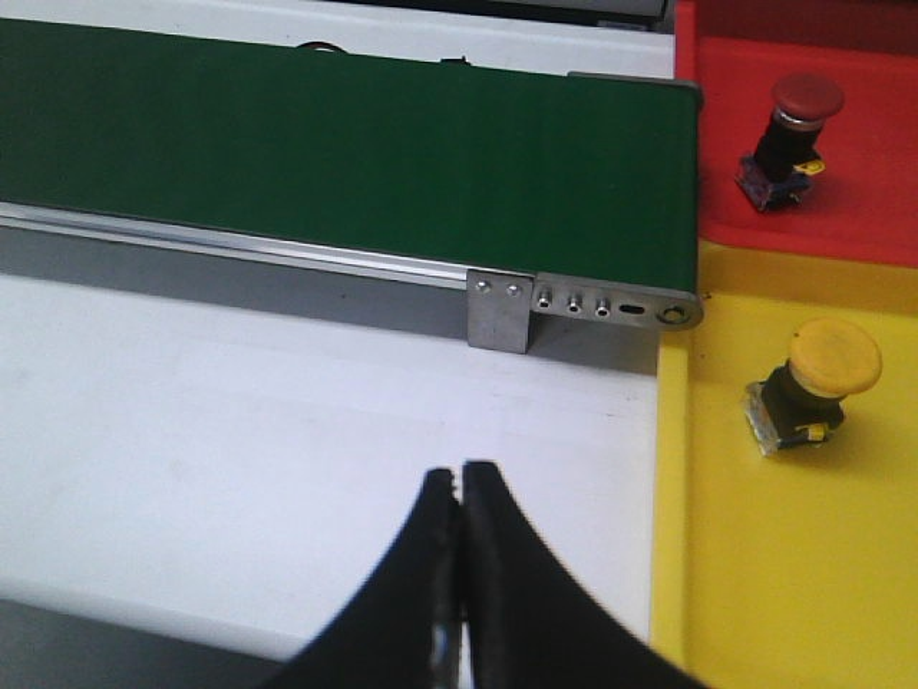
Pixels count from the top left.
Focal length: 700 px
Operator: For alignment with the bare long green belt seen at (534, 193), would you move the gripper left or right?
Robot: right
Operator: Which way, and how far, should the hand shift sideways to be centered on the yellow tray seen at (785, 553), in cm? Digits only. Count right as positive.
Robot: +15.0
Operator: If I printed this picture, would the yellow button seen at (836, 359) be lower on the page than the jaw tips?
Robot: no
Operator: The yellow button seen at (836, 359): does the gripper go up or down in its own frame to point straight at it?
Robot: down
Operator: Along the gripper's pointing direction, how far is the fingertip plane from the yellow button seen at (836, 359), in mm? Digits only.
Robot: 183
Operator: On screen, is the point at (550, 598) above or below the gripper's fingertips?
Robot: below
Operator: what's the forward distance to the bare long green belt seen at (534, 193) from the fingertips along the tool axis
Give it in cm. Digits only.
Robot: 27.5
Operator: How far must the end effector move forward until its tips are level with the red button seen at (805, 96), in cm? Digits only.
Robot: 31.7
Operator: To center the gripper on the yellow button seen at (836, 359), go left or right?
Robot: right
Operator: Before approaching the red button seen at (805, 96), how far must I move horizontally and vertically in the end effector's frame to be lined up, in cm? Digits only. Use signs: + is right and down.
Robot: +18.8, -5.2
